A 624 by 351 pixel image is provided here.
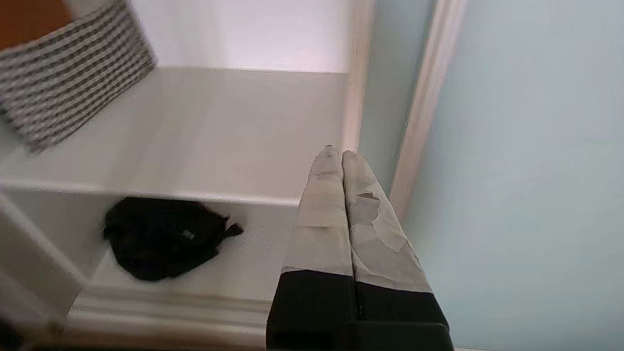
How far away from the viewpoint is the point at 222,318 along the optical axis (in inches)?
37.10

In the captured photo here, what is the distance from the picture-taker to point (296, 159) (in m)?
0.703

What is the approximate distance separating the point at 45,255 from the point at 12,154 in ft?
1.005

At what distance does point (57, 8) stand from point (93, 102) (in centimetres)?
20.1

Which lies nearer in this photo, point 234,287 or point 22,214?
point 22,214

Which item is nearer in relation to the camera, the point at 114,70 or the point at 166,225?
the point at 114,70

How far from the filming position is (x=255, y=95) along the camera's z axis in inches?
34.17

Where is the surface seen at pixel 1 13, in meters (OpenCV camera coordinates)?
(-0.552, -0.288, 0.584)

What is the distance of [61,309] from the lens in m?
0.911

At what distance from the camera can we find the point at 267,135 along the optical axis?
758mm

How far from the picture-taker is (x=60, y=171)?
0.665 m

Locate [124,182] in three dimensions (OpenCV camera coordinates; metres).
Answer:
(-0.372, 0.014, 0.655)

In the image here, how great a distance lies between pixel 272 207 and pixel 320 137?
0.518m

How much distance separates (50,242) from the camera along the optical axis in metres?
0.839

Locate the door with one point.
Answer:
(536, 171)

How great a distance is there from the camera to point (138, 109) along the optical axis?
0.815m

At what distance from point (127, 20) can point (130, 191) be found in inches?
18.73
